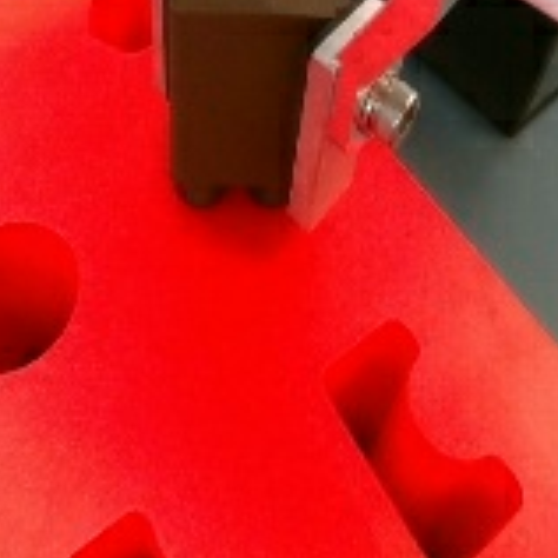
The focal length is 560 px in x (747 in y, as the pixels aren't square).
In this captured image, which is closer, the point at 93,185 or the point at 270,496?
the point at 270,496

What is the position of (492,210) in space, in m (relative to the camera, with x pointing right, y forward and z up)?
(0.087, 0.238, 0.022)

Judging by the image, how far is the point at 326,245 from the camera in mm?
154

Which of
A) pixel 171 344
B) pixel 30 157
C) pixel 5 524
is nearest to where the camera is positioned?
pixel 5 524

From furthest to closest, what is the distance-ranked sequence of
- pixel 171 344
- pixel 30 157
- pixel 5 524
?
pixel 30 157
pixel 171 344
pixel 5 524

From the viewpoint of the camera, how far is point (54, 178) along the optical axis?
153mm

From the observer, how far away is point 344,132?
11.5cm

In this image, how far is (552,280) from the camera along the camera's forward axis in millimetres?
224

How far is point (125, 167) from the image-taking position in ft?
0.518

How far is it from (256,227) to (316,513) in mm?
60

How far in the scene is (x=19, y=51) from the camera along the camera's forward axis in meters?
0.176

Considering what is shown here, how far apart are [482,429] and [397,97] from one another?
63 mm

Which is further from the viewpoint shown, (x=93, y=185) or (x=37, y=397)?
(x=93, y=185)

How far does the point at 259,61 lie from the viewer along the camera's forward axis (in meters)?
0.119

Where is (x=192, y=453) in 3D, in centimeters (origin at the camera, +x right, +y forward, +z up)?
(-1.9, 12.3, -2.9)

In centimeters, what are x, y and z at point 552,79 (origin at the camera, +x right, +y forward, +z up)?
(11.8, 25.2, 6.6)

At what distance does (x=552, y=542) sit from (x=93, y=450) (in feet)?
0.324

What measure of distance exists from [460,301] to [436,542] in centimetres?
4.7

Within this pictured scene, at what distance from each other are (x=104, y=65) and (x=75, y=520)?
0.371 ft

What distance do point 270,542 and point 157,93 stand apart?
0.359ft

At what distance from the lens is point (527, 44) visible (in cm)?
23.7

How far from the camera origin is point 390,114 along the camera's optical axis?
0.110 metres
